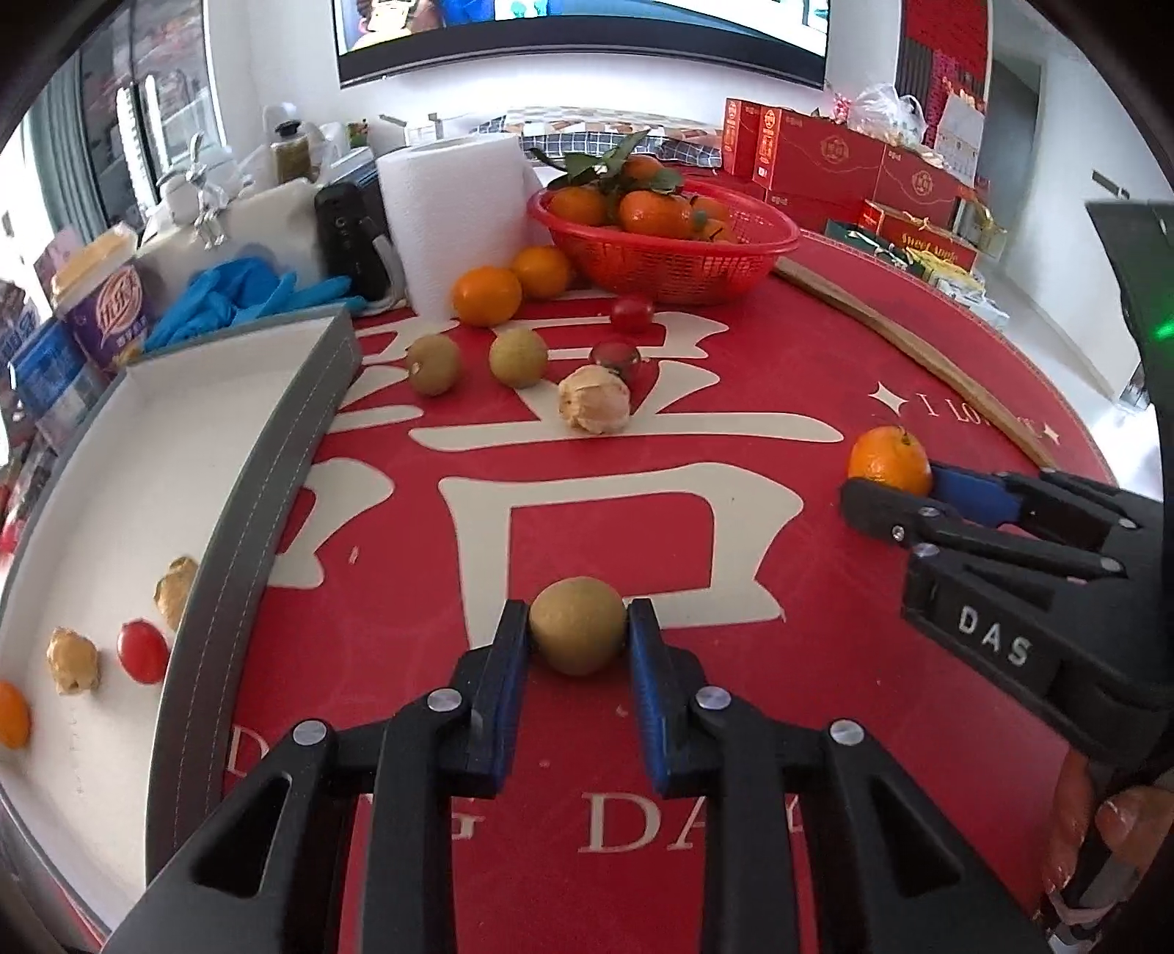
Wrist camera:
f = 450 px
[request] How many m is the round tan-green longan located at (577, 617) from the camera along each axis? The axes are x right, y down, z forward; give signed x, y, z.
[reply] [0.000, 0.028, 0.106]
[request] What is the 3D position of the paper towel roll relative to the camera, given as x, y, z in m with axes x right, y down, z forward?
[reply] [-0.061, -0.152, 0.182]
